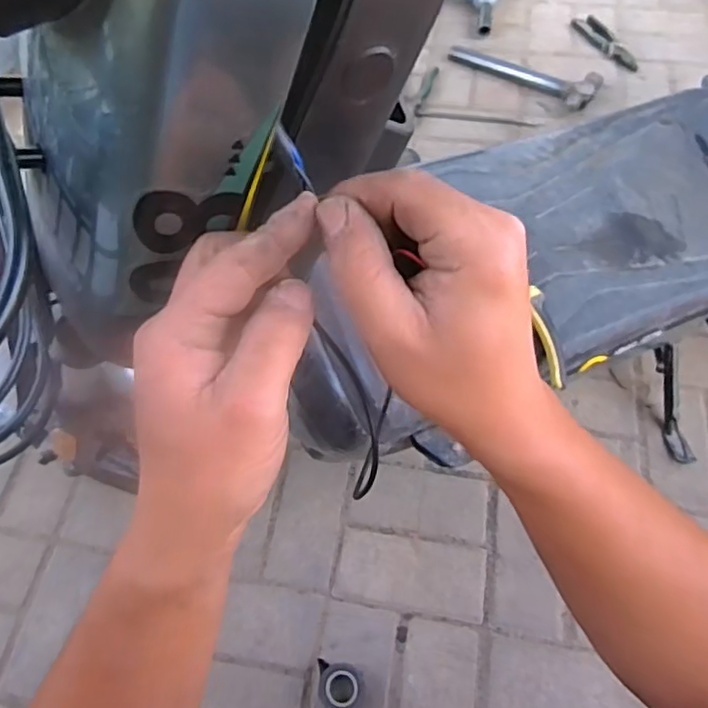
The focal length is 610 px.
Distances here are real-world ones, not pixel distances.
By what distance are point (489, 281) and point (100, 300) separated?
0.202 m

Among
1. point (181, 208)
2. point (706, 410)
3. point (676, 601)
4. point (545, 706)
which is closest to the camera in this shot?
point (181, 208)

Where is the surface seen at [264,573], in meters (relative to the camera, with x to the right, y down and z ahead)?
(-0.121, 0.296, 0.800)

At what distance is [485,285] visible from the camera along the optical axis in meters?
0.215

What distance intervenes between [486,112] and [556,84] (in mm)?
138

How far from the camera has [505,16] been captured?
1380 mm

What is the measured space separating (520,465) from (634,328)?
0.463 metres

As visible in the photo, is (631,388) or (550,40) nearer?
(631,388)

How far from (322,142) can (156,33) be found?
72 mm

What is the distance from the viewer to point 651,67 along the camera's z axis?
4.271ft

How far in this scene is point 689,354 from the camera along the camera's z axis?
97.8 cm

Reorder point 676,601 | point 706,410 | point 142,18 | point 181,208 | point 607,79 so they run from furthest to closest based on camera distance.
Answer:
1. point 607,79
2. point 706,410
3. point 676,601
4. point 181,208
5. point 142,18

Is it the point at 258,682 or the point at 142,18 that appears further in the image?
the point at 258,682

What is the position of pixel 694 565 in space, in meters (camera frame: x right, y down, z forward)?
(0.154, 0.096, 0.280)

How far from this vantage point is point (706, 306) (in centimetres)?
69.0

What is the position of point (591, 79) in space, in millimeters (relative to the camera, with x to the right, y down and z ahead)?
(484, -561, 1293)

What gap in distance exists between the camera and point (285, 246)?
9.11 inches

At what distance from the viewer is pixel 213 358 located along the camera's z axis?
220 millimetres

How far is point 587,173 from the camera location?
700 mm

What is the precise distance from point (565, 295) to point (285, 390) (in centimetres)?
49.5

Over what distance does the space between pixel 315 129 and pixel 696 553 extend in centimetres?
25.1

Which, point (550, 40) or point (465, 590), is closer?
point (465, 590)

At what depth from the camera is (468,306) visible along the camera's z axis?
0.716 ft
